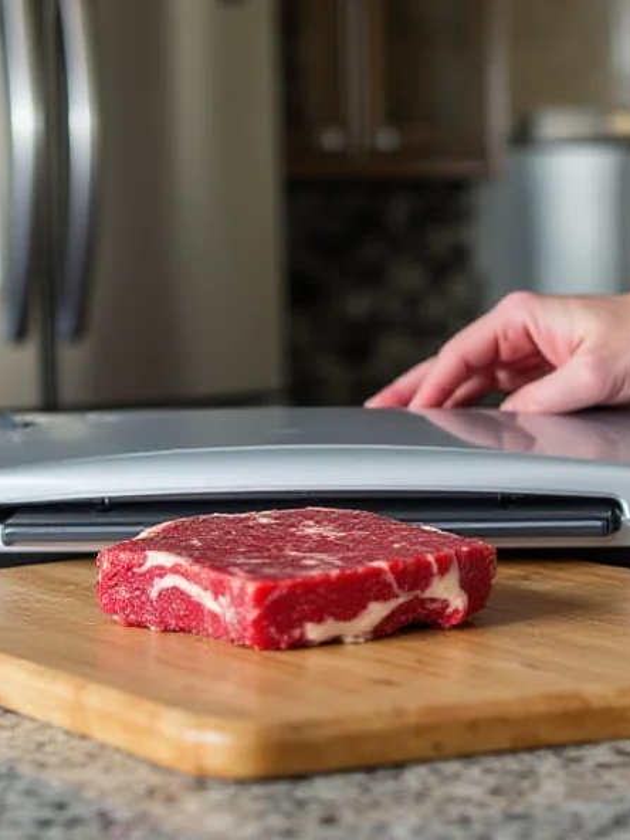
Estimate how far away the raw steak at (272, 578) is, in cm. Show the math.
Edge pixels: (95, 591), (496, 566)
Physical size ≈ 17.6 cm
Apparent size = √((496 − 95)² + (591 − 566)²) = 402 px
Focal length ≈ 1680 px
Depth = focal length × physical size / apparent size = 1680 × 17.6 / 402 = 73.6 cm
